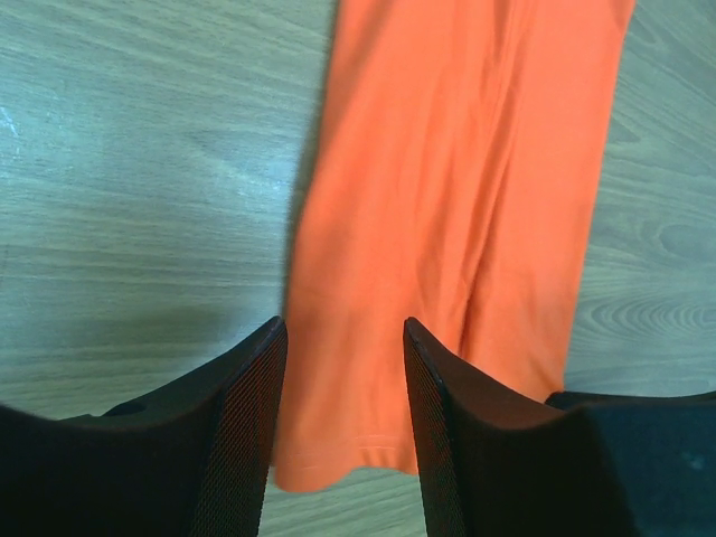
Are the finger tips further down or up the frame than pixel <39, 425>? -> up
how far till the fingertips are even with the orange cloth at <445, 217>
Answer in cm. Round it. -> 9 centimeters
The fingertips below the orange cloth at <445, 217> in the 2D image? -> yes
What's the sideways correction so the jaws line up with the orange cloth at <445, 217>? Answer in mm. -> 50 millimeters right
